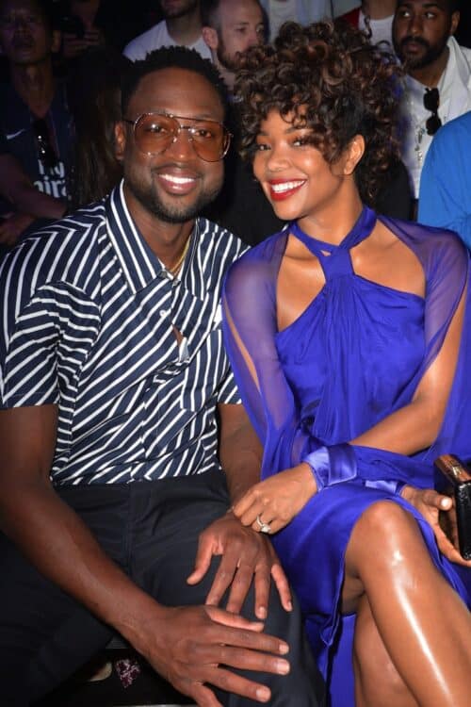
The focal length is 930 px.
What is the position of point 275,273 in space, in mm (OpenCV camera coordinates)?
(91, -181, 2123)

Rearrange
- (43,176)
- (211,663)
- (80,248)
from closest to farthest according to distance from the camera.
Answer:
(211,663), (80,248), (43,176)

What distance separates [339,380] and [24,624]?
32.2 inches

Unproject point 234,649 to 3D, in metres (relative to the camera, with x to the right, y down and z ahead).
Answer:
(0.00, 0.52, 1.63)

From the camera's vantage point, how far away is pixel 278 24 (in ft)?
14.8

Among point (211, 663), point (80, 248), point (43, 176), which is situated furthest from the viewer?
point (43, 176)

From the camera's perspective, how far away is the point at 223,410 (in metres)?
2.23

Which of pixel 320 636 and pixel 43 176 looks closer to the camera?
pixel 320 636

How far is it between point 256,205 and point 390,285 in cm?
126

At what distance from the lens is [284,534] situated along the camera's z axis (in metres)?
1.91

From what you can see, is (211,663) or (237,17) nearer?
(211,663)

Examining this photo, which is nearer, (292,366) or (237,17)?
(292,366)

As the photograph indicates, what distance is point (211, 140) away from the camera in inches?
83.2

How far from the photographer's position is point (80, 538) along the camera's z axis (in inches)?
71.2

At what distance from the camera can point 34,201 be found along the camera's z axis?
3977 mm

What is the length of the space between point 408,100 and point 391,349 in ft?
7.76

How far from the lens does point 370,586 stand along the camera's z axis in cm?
163

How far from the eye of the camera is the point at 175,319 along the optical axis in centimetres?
206

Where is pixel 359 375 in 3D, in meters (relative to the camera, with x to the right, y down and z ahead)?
(0.27, 0.05, 2.03)

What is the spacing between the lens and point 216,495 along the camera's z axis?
2.08 meters

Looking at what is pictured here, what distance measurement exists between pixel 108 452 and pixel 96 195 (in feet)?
4.28

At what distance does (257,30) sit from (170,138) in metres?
2.51

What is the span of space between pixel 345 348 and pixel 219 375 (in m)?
0.29
